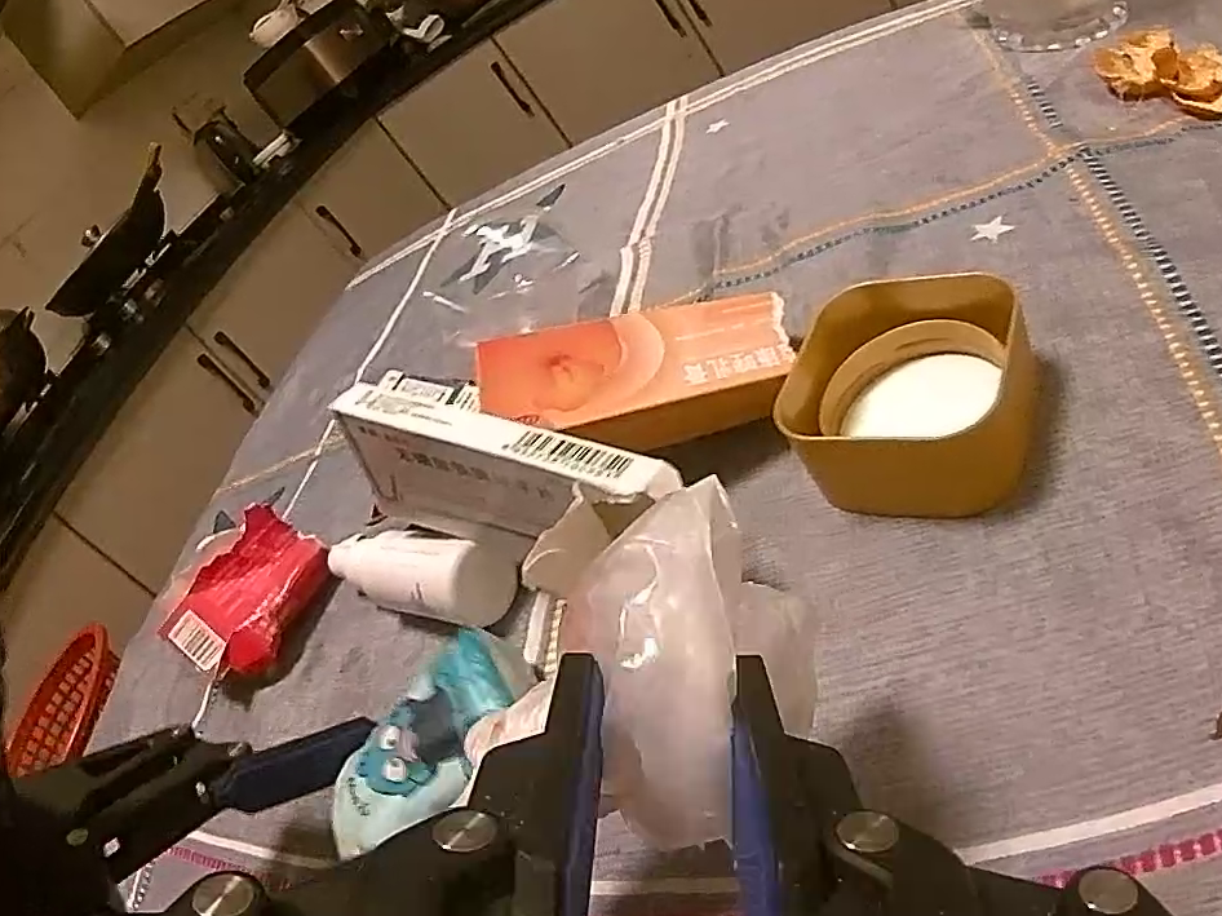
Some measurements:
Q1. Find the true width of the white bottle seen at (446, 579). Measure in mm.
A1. approximately 28 mm

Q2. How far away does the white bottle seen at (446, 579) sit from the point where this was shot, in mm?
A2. approximately 245 mm

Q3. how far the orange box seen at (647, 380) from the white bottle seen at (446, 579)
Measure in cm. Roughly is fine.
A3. approximately 9 cm

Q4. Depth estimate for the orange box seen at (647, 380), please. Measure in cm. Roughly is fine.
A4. approximately 24 cm

